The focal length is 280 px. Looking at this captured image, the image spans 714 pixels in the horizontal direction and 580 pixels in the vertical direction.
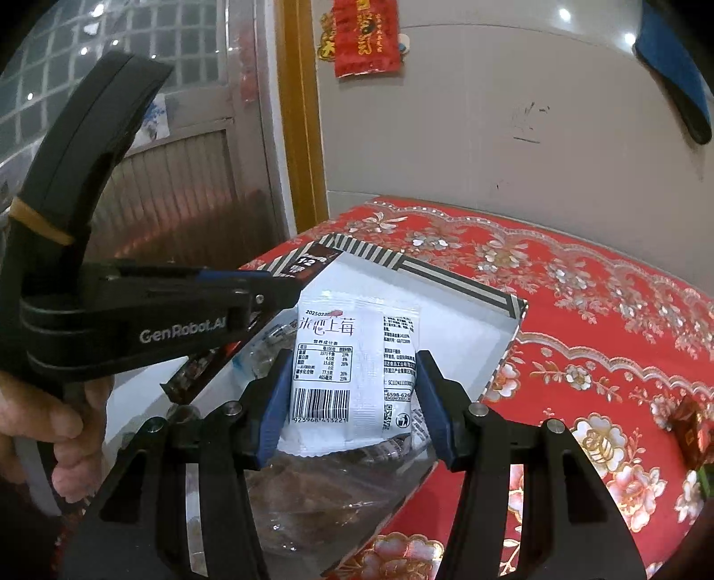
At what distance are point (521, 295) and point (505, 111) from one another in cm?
35.6

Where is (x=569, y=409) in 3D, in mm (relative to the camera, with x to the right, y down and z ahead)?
(158, 86, 141)

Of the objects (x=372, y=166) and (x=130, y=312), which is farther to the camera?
(x=372, y=166)

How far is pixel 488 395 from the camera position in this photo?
165 mm

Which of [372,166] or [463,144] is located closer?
[463,144]

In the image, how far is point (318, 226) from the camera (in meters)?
0.436

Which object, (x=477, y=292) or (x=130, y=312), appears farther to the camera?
(x=477, y=292)

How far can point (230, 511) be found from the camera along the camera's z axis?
40 mm

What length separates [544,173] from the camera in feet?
1.235

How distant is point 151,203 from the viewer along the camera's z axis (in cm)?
35.9

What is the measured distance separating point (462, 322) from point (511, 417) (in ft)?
0.315

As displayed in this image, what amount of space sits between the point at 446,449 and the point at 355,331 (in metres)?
0.066

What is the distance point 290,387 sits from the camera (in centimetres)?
10.4

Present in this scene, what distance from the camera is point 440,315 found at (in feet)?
0.769

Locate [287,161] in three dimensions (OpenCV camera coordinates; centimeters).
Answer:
(-15.0, -29.6, 56.6)

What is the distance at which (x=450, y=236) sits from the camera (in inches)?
14.99

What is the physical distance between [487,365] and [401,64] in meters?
0.551

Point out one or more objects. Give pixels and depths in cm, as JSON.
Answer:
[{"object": "barcode", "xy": [321, 404], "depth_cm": 9.9}]
